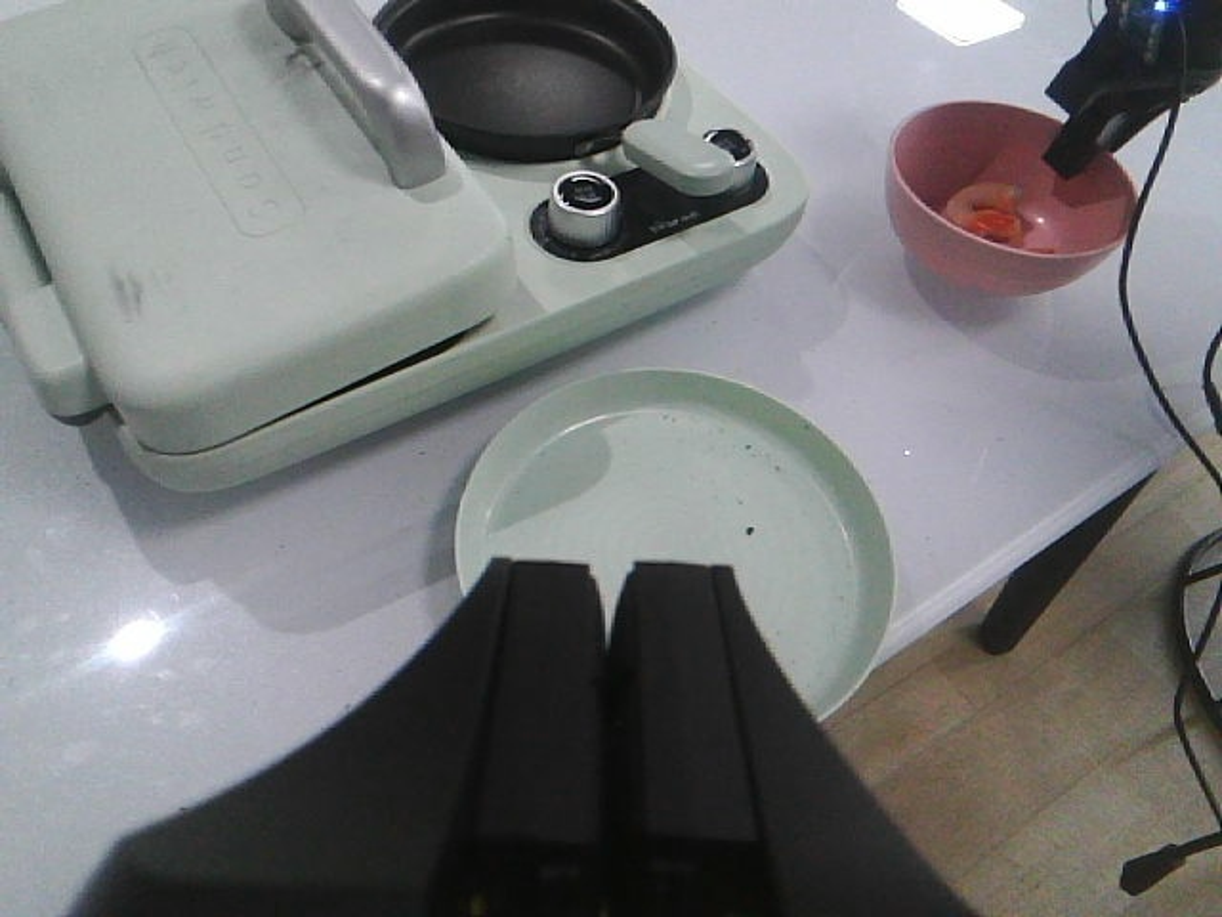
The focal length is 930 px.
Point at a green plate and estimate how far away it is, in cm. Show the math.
Location: (634, 467)
Opposite edges: (487, 445), (891, 590)
Size in the image = √((891 - 487)² + (590 - 445)²) = 429 px
Physical size ≈ 18.3 cm
Depth = focal length × physical size / size in the image = 930 × 18.3 / 429 = 39.7 cm
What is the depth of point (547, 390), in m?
0.463
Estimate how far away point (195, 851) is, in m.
0.062
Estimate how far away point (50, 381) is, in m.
0.343
